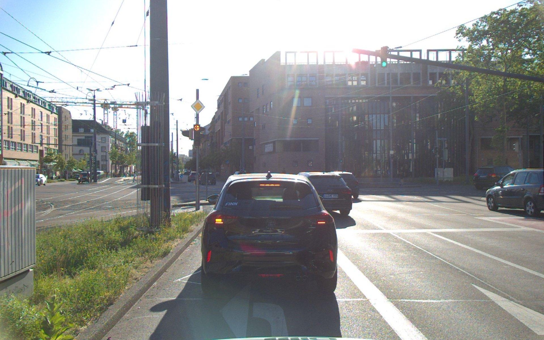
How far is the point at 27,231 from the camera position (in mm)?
4903

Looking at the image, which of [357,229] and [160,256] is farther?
[357,229]

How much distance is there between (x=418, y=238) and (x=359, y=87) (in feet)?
221

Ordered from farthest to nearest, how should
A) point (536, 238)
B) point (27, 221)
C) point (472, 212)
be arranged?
point (472, 212)
point (536, 238)
point (27, 221)

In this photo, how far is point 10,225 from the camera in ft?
14.9

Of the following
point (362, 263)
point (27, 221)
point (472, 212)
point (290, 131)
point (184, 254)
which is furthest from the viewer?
point (290, 131)

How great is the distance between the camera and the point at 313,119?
74.7 metres

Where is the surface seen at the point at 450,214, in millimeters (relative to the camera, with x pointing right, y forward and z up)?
(6204, 16308, -1597)

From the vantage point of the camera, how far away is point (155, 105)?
1057cm

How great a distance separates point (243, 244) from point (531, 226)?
1049 centimetres

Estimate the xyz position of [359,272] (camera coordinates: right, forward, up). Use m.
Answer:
(1.27, 7.05, -1.54)

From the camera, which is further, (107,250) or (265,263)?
(107,250)

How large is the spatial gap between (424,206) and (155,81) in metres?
13.4

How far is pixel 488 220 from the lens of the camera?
567 inches

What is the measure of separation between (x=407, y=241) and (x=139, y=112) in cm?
659

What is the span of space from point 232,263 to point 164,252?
2.94 meters

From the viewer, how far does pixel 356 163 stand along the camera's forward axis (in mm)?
72614

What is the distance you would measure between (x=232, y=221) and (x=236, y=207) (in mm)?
170

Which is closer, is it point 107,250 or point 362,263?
point 362,263

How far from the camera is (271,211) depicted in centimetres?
529

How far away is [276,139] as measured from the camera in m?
75.9

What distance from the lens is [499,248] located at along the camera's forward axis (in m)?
9.12

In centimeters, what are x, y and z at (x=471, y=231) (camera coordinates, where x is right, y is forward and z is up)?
(497, 1166, -156)
